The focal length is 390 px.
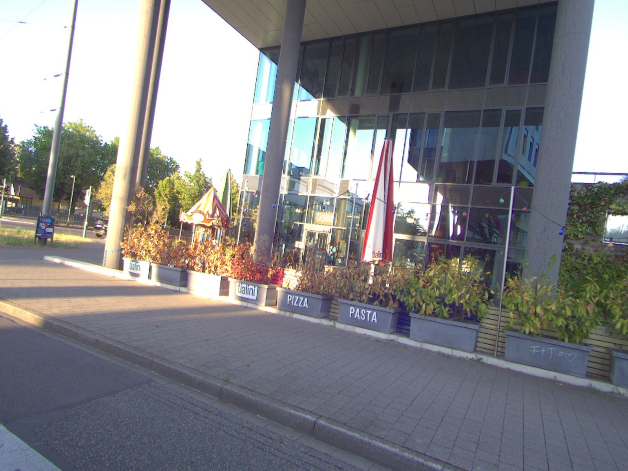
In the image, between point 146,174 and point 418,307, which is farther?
point 146,174

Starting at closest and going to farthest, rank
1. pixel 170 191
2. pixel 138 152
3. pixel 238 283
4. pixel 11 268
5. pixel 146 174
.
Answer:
pixel 238 283
pixel 11 268
pixel 138 152
pixel 146 174
pixel 170 191

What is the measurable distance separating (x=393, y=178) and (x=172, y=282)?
6.34m

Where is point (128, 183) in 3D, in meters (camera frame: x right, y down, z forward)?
(-5.51, -1.47, 11.40)

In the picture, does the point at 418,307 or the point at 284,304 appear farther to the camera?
the point at 284,304

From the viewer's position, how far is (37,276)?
8.36 meters

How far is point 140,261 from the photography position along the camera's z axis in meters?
10.2

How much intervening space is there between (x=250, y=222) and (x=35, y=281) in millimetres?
6734

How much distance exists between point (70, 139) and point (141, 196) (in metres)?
56.9

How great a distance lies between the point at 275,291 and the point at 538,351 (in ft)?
15.3

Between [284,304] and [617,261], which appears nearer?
[284,304]

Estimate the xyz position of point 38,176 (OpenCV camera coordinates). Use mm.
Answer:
(-39764, -8146, 54923)

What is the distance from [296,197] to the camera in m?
18.4

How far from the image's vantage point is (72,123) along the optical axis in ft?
227

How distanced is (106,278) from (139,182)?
4.84 m

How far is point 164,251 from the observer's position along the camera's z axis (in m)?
9.43

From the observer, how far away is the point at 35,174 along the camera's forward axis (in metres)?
54.4

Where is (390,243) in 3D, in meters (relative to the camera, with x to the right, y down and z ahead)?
(2.09, 0.20, 10.64)

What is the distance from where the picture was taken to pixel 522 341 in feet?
18.3

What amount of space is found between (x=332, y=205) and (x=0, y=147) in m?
51.8

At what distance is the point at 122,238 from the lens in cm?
1135

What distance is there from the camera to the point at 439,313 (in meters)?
6.15

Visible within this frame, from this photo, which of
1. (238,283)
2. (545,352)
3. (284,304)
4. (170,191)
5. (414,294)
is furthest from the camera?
(170,191)
